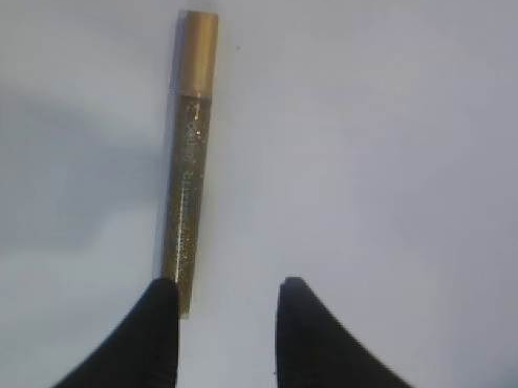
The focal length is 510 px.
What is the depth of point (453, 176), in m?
0.23
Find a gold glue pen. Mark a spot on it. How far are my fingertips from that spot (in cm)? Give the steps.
Where the fingertips would meet: at (229, 331), depth ≈ 12.0 cm
Gold glue pen: at (200, 27), depth ≈ 19.8 cm
Ahead = object depth - fingertip depth = 19.8 - 12.0 = 7.8 cm
Right of the fingertips ≈ -0.9 cm
Down from the fingertips ≈ -9.3 cm
Total distance = √(ahead² + right² + down²) = √(7.8² + (-0.9)² + (-9.3)²) = 12.2 cm
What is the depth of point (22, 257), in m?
0.22
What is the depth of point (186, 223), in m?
0.21
